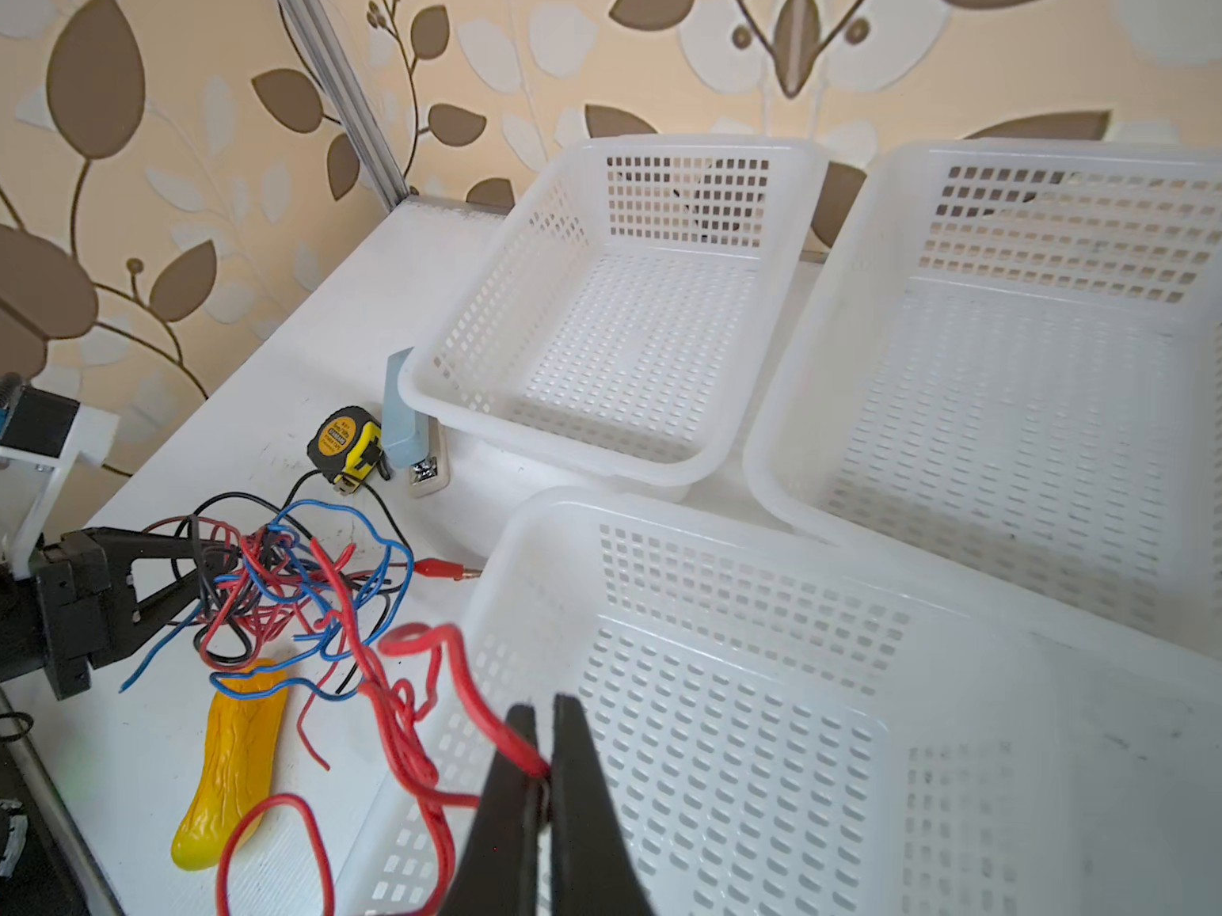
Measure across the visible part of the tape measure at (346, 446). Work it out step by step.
Actual size ≈ 7.4 cm
Edge pixels: (333, 413), (361, 483)
Apparent size = √((361 − 333)² + (483 − 413)²) = 75 px
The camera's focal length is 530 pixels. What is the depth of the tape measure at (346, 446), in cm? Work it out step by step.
Distance = focal length × actual size ÷ apparent size = 530 × 7.4 ÷ 75 = 52.3 cm
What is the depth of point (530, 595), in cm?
32.9
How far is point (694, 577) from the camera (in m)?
0.32
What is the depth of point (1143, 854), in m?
0.25
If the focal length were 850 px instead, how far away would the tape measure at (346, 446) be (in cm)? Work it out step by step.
Distance = focal length × actual size ÷ apparent size = 850 × 7.4 ÷ 75 = 83.9 cm
